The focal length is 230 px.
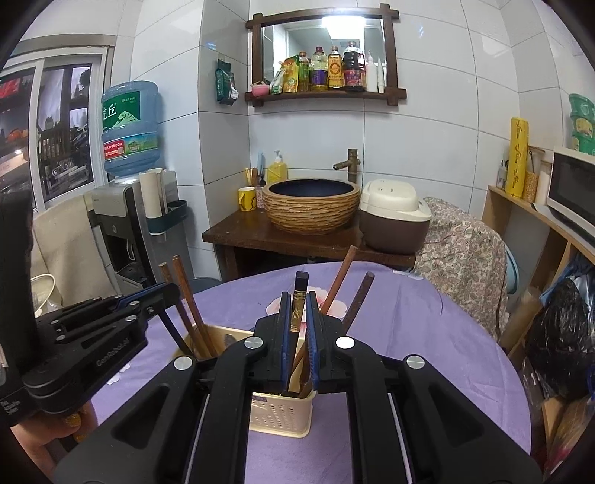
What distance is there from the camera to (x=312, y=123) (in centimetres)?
100.0

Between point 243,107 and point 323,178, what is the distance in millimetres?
556

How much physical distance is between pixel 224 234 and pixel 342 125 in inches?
28.45

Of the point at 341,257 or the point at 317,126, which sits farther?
the point at 317,126

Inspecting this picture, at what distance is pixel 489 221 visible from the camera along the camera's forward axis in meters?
0.89

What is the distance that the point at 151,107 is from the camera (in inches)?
25.91

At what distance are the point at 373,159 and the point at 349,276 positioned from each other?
0.69 metres

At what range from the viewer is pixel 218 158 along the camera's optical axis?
90.2cm

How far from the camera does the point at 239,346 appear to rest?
75mm

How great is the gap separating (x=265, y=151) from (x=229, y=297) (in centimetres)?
86.3

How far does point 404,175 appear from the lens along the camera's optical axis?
0.98 meters

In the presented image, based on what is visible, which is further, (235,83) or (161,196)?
(235,83)

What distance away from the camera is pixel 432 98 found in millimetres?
776

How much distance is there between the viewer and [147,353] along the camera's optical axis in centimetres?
32.9

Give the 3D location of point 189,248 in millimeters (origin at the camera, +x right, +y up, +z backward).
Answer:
(-517, -40, -1010)

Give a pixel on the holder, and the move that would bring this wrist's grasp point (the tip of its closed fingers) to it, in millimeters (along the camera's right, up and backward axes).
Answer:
(279,413), offset (-18, -133, -48)

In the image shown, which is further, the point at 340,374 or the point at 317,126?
the point at 317,126

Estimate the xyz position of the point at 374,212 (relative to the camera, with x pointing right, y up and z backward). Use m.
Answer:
(0.221, 0.080, -0.628)
